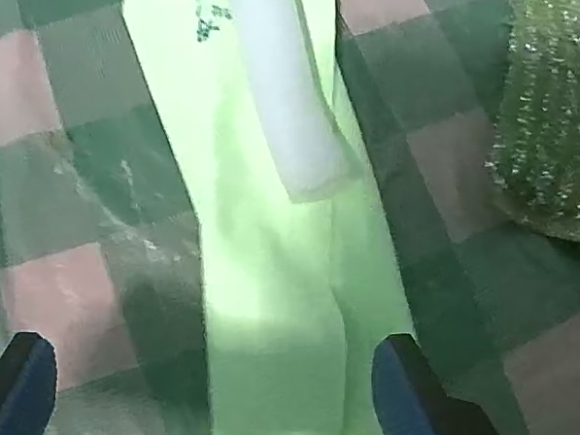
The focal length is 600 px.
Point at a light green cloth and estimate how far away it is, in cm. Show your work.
Location: (302, 287)
Edges: (200, 234), (379, 201)
Apparent span = √((379 − 200)² + (234 − 201)²) = 182 px
Real span ≈ 4.9 cm
Depth = focal length × real span ÷ apparent span = 600 × 4.9 ÷ 182 = 16.2 cm
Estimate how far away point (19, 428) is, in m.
0.091
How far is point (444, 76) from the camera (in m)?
0.171
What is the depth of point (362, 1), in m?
0.178
